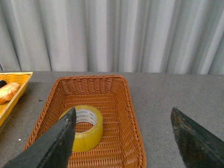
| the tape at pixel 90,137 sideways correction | 1.9 inches to the left |
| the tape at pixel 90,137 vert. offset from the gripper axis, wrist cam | 8.6 inches down |
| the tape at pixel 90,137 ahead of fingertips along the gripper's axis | 6.1 inches |
